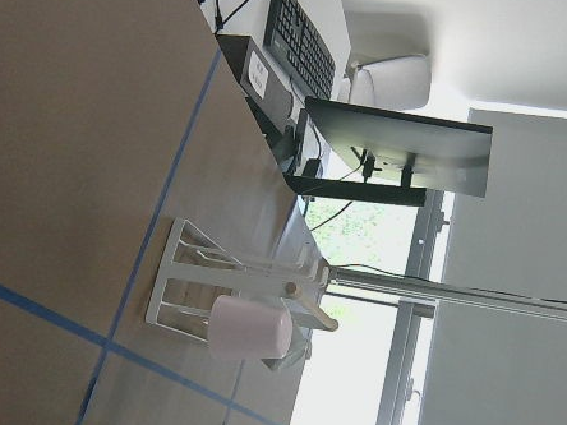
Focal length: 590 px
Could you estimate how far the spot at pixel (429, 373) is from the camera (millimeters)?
Estimated at 2503 mm.
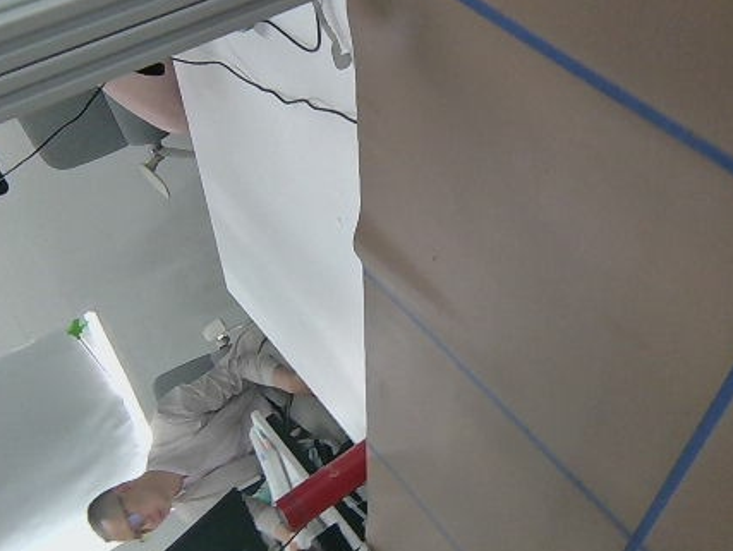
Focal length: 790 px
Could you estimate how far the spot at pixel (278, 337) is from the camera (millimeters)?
Estimated at 1724 mm.
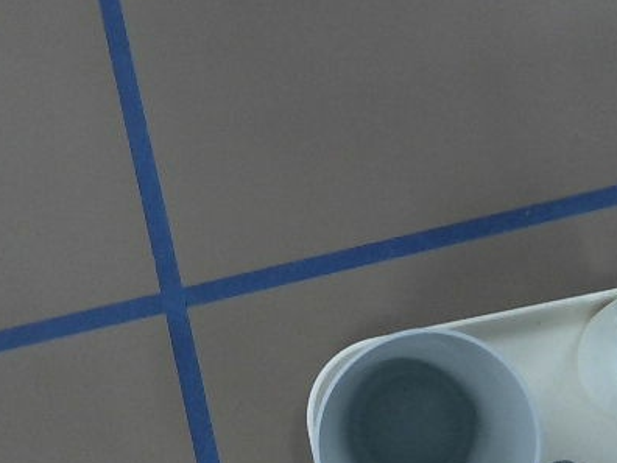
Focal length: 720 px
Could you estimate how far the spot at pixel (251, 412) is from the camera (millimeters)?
Estimated at 326 mm.
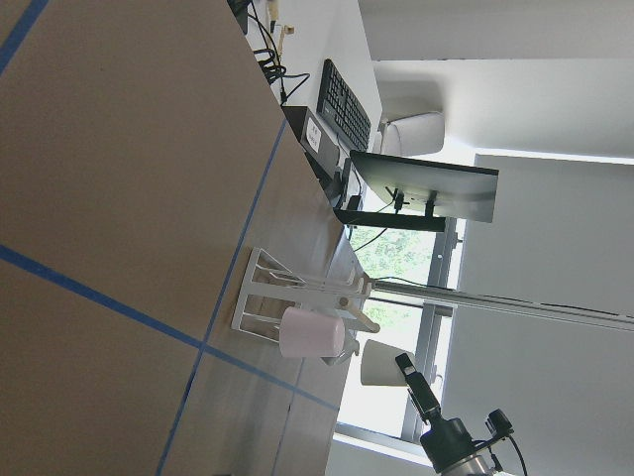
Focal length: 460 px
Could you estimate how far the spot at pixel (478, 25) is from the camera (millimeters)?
Estimated at 2193 mm.
